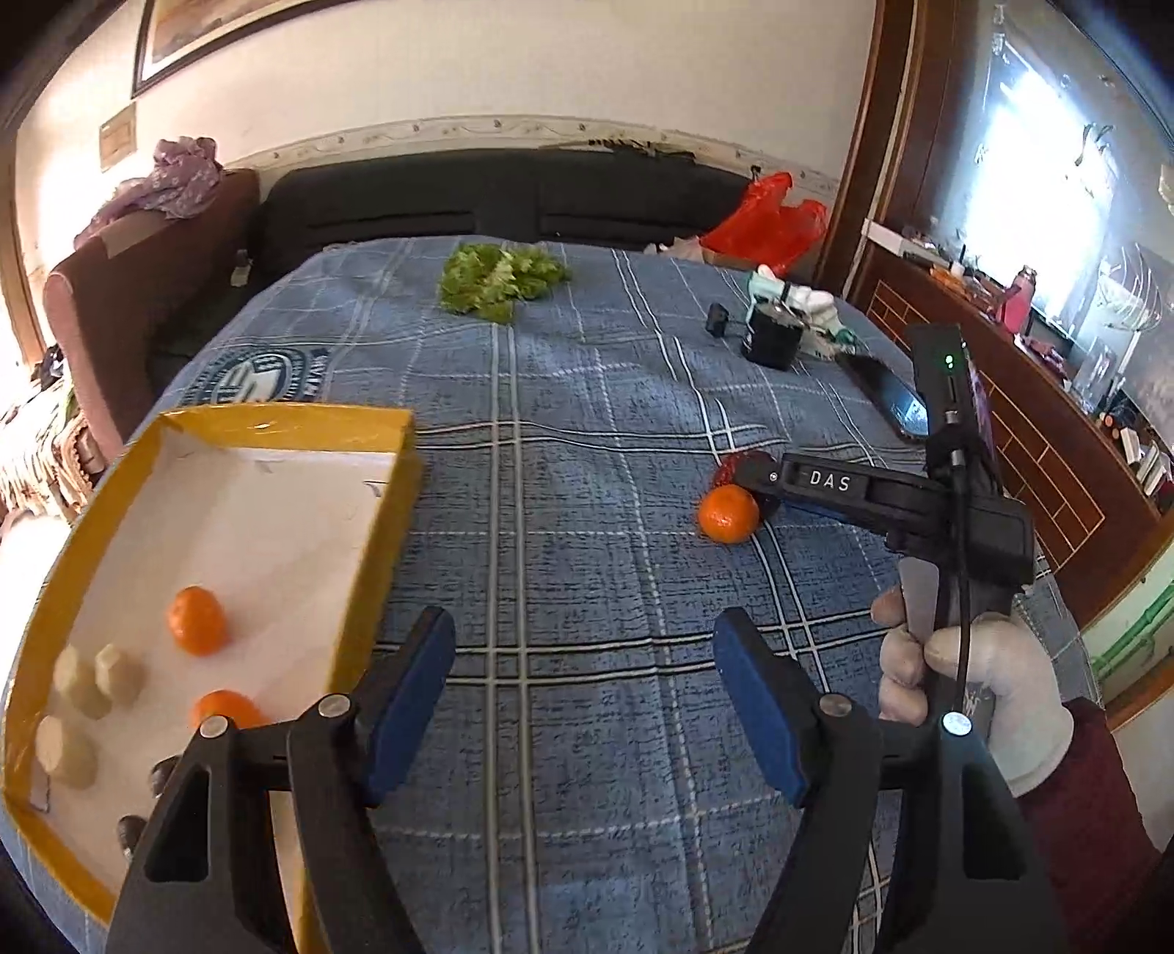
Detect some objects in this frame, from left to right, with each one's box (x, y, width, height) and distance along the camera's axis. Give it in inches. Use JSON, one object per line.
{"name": "green lettuce", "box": [439, 244, 130, 79], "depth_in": 18.2}
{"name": "red plastic bag", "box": [700, 172, 128, 105], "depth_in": 38.6}
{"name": "small black object", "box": [705, 302, 25, 36], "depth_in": 16.9}
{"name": "small black object", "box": [740, 303, 63, 68], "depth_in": 15.6}
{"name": "black smartphone", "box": [836, 354, 93, 89], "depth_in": 15.1}

